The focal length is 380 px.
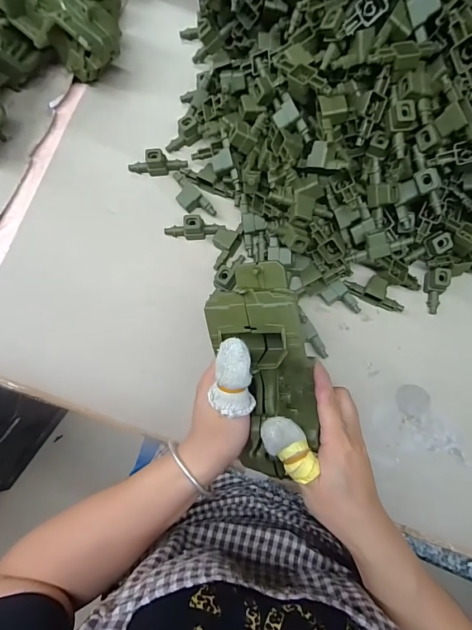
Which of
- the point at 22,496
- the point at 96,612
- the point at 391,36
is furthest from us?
the point at 22,496

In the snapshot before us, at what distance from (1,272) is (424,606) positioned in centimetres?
53.7

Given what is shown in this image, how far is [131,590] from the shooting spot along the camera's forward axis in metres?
0.25

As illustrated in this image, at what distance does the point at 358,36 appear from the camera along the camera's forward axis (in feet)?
1.16

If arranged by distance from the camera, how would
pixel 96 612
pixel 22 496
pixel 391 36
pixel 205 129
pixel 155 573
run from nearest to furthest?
pixel 96 612 < pixel 155 573 < pixel 391 36 < pixel 205 129 < pixel 22 496

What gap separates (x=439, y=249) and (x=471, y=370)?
13.4 cm

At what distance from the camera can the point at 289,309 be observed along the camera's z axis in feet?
0.90

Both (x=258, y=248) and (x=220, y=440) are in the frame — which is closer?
(x=220, y=440)

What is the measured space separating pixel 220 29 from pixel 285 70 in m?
0.16

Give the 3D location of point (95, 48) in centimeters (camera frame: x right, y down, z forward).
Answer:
(-15.4, -29.2, 44.7)

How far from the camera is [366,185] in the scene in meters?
0.38

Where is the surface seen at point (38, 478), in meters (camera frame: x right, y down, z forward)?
(-0.597, 0.501, 1.145)

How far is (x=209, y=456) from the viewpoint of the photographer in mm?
305

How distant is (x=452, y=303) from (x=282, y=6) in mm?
356

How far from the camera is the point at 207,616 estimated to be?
23.1cm

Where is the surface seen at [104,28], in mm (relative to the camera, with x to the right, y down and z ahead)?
(-148, -324, 462)

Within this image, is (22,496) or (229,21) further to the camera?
(22,496)

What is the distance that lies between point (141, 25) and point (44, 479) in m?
1.17

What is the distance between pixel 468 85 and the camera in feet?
1.11

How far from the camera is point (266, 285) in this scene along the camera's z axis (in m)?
0.31

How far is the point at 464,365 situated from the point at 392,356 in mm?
77

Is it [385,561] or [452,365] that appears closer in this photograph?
[385,561]

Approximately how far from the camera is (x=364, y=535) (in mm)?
276
